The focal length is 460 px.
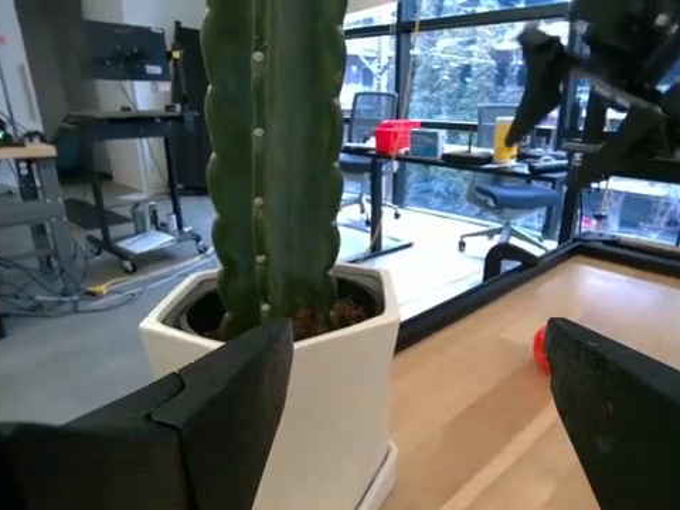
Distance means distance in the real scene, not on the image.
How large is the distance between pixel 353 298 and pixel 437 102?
397.1 cm

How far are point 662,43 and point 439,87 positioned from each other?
382.2cm

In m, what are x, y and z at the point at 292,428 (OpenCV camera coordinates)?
(-0.022, 0.082, 0.219)

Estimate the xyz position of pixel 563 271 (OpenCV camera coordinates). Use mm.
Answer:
(337, 25, 665)

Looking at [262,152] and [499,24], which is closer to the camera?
[262,152]

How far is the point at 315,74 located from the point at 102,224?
10.828 ft

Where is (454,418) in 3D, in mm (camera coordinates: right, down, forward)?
(92, 132, 361)

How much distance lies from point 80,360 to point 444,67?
10.935ft

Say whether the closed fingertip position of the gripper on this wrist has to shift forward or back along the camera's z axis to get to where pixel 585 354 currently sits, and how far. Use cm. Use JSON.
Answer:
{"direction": "back", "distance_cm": 2.4}

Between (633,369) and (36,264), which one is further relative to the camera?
(36,264)

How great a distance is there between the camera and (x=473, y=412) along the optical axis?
1.200 ft

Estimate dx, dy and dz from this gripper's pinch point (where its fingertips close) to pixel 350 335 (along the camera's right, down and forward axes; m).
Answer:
(-0.014, 0.018, 0.110)

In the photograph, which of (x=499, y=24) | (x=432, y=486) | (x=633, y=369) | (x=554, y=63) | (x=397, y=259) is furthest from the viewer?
(x=499, y=24)

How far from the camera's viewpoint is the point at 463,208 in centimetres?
364.6

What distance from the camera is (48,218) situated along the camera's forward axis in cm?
263.0

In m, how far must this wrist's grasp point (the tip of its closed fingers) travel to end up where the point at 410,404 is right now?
0.294

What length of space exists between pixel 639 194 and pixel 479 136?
3.746 ft

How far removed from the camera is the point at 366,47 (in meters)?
4.100

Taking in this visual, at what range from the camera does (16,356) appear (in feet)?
6.820

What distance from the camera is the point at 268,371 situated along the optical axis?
90mm

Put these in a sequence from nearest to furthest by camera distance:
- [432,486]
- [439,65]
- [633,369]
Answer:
[633,369]
[432,486]
[439,65]

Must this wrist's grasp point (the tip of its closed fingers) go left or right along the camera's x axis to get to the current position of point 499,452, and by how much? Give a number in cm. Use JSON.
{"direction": "right", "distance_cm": 9.7}

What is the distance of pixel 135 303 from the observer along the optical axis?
2.564 meters

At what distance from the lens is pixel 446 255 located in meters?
3.020

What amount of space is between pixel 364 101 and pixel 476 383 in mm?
3646

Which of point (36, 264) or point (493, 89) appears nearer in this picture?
point (36, 264)

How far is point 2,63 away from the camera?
3.934 meters
